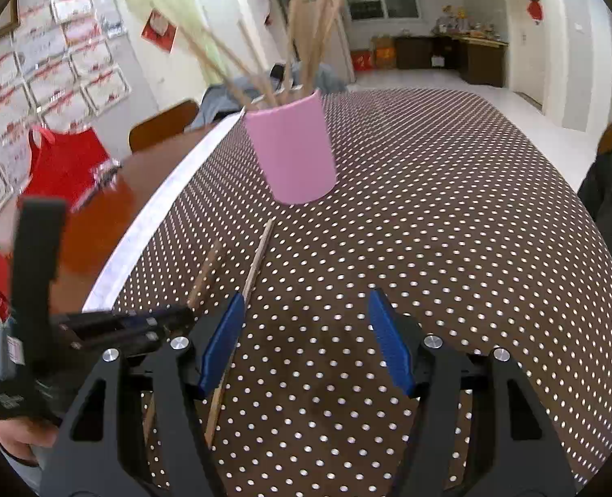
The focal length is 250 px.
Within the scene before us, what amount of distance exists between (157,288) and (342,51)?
3.57m

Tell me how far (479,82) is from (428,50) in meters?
1.16

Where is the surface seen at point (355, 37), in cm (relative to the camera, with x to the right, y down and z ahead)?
(85.8, -360.4, 311.1)

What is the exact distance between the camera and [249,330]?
0.18 meters

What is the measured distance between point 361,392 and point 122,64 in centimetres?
156.9

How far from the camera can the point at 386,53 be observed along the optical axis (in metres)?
3.06

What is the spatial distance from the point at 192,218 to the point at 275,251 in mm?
144

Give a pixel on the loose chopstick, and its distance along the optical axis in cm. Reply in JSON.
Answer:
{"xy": [259, 260], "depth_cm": 22.6}

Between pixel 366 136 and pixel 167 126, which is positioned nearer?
pixel 366 136

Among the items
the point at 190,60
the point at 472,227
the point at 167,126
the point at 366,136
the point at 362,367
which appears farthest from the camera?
the point at 190,60

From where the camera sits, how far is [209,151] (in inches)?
17.57

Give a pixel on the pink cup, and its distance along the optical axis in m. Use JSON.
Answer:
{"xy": [293, 150], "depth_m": 0.215}

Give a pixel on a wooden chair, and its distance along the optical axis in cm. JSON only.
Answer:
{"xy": [164, 124], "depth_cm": 77.9}

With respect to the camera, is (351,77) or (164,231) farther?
(351,77)

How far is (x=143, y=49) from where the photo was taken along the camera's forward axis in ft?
3.03

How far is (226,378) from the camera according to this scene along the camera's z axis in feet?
0.53

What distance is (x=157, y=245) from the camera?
0.28 meters

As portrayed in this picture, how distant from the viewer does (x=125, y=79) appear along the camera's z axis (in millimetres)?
819

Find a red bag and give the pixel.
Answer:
[66, 166]

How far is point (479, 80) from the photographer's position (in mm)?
2153

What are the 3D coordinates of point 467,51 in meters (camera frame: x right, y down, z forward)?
(2.084, -2.462, 1.931)
